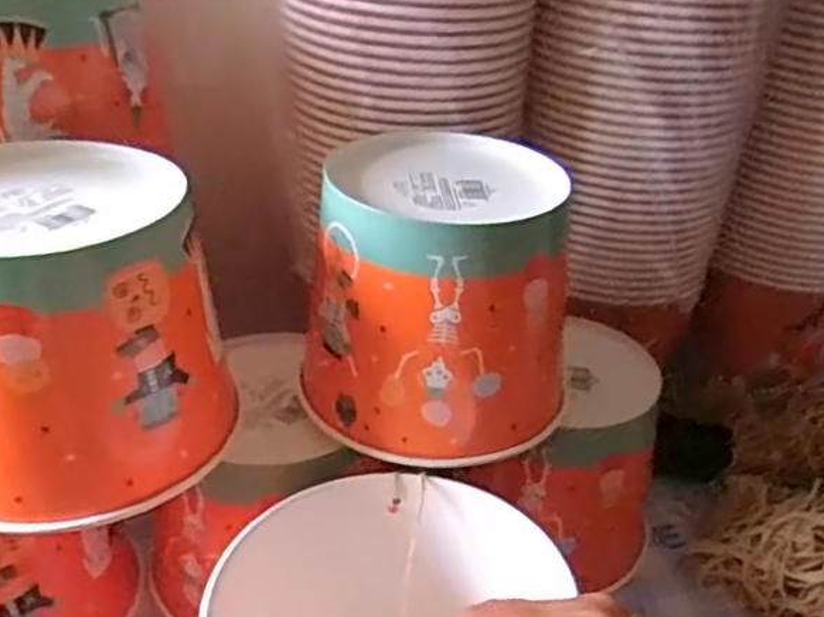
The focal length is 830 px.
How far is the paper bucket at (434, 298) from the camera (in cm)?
47.3
